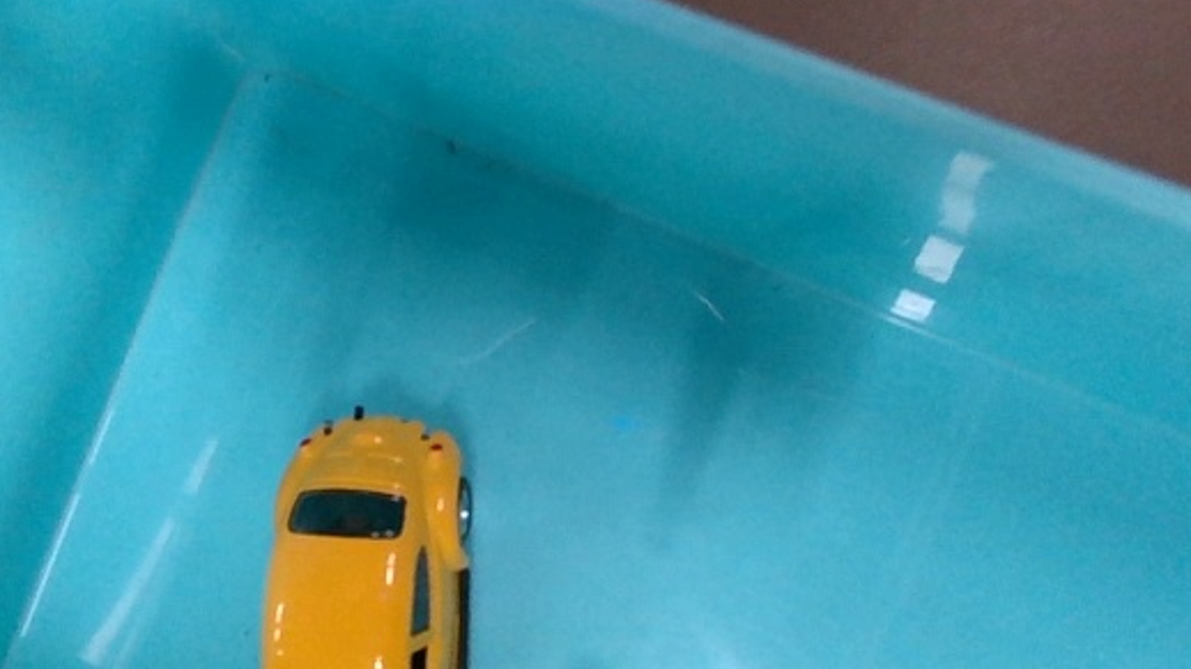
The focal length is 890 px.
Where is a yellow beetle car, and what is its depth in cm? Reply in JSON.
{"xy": [369, 633], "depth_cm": 19.4}
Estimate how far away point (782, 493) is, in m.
0.210
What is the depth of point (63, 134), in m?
0.188
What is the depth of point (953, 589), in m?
0.203
